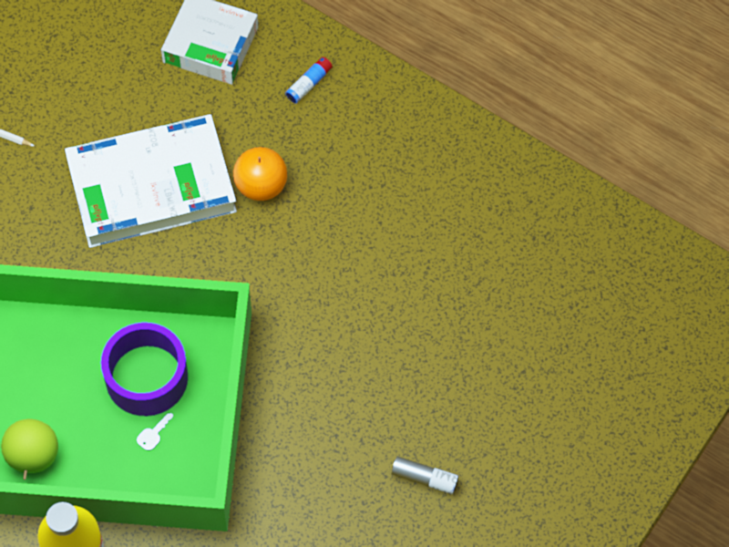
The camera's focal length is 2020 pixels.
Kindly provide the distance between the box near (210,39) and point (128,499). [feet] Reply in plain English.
About 2.0 ft apart.

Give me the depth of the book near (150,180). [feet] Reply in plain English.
It's 7.6 ft away.

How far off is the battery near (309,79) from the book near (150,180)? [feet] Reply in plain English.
It comes to 0.8 ft.

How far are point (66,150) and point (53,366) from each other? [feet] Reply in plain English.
It's about 0.9 ft.

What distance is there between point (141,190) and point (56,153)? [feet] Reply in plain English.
~0.4 ft

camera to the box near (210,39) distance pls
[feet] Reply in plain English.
The camera is 7.9 ft from the box near (210,39).

